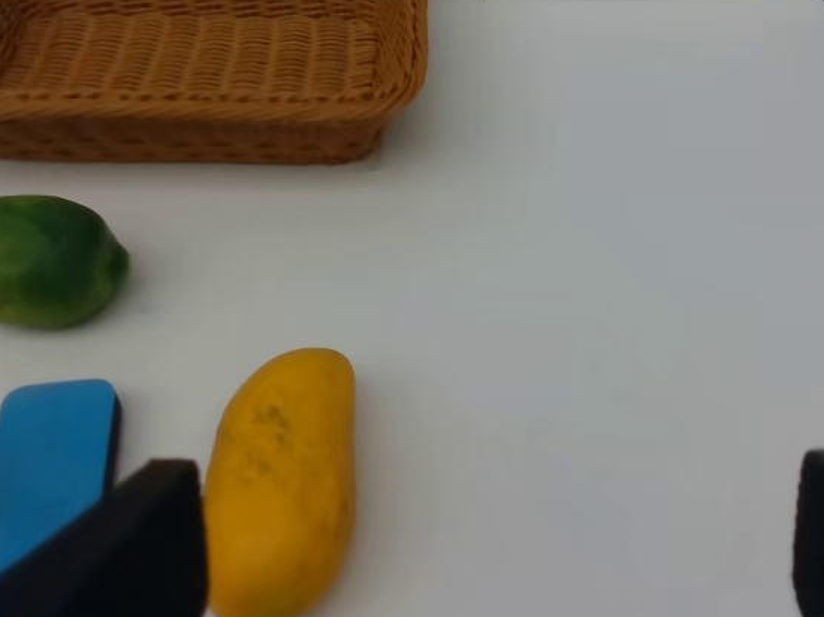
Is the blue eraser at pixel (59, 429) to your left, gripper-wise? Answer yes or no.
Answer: yes
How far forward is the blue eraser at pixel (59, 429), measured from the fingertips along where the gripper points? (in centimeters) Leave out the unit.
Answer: 24.6
